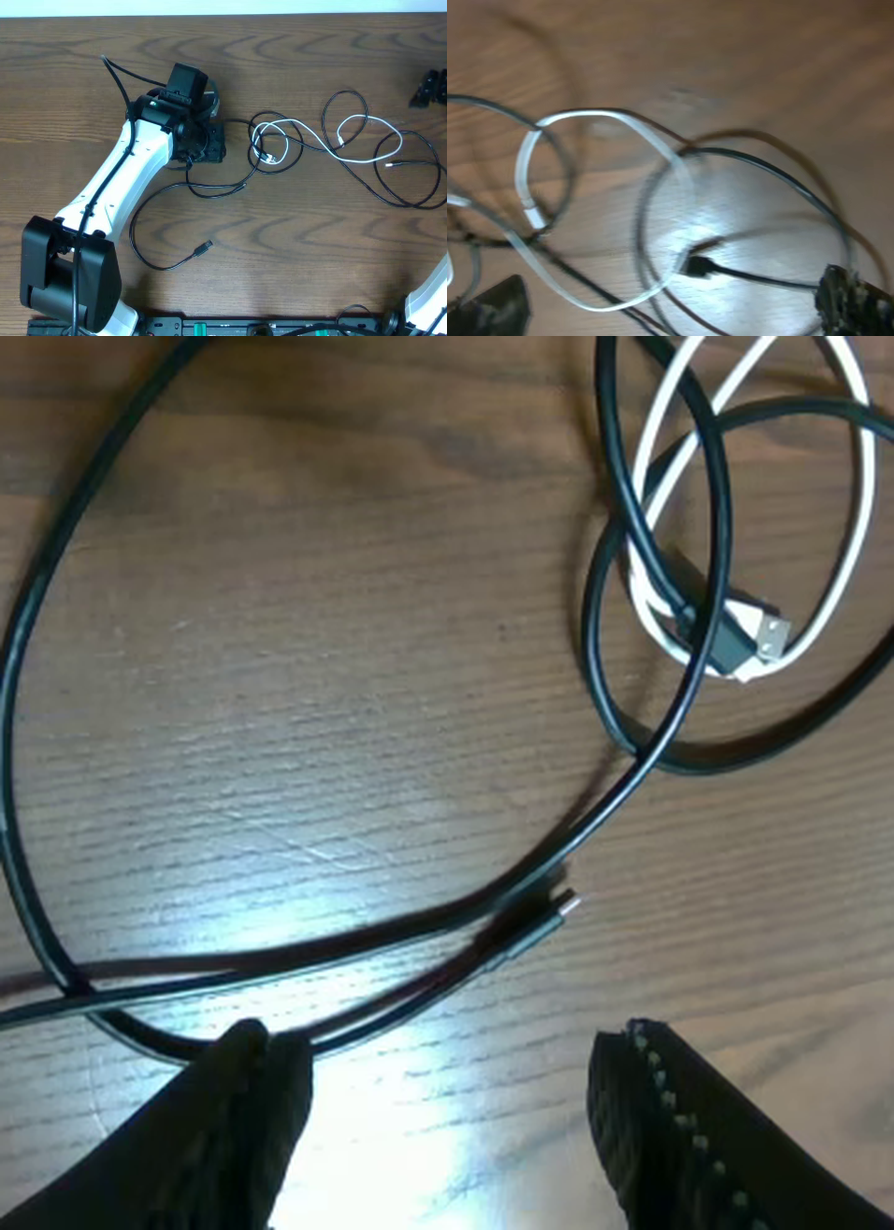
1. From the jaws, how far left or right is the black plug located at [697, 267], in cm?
right: 2.4
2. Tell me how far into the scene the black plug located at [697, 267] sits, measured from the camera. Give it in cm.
24.7
